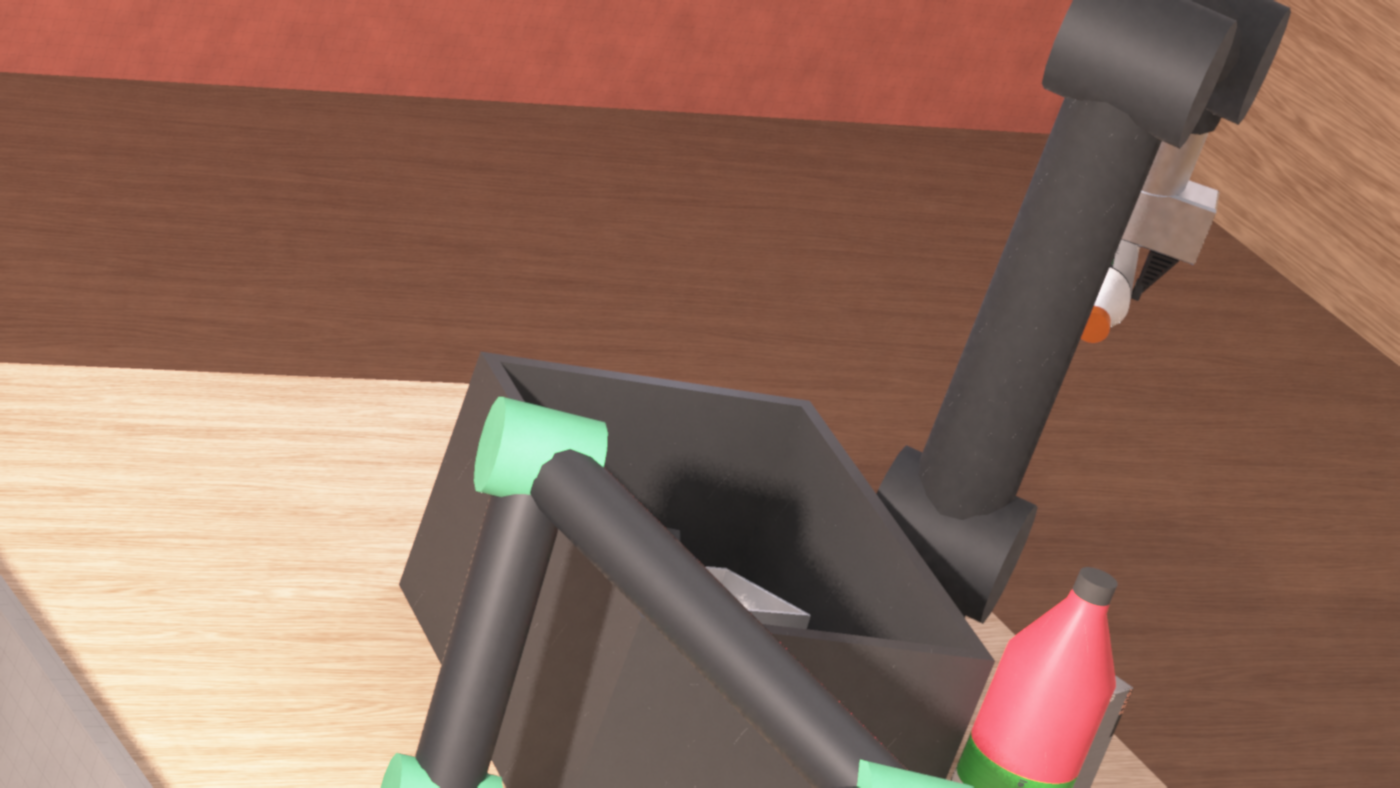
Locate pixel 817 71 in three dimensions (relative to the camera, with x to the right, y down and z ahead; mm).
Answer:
(178, -488, 6789)

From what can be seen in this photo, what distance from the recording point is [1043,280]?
11.567 ft

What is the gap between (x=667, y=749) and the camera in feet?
10.912

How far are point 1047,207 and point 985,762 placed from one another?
1.457ft

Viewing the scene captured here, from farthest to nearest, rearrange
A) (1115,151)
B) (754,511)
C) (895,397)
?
(895,397) → (754,511) → (1115,151)

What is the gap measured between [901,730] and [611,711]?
24.1 centimetres

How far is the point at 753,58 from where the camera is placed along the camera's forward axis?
6700 millimetres

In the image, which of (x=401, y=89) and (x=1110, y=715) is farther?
(x=401, y=89)

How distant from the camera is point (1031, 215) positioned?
3524 millimetres

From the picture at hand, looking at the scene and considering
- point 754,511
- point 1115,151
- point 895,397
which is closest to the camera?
point 1115,151

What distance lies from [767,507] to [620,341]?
2123mm

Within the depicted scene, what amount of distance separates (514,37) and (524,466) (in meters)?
3.372

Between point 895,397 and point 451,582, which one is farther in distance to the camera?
point 895,397

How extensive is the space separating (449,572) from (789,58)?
324.8cm

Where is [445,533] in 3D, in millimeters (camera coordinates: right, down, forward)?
(-204, 112, 3594)

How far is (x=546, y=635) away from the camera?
3398mm

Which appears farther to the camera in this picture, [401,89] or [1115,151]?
[401,89]

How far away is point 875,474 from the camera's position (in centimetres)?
573.2

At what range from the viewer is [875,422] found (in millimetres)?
5881

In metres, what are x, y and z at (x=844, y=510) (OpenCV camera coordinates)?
(0.116, 0.094, 3.607)

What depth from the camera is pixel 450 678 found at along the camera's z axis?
3.134 meters

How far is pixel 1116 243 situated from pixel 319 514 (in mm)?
708

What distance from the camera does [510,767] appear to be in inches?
134.80
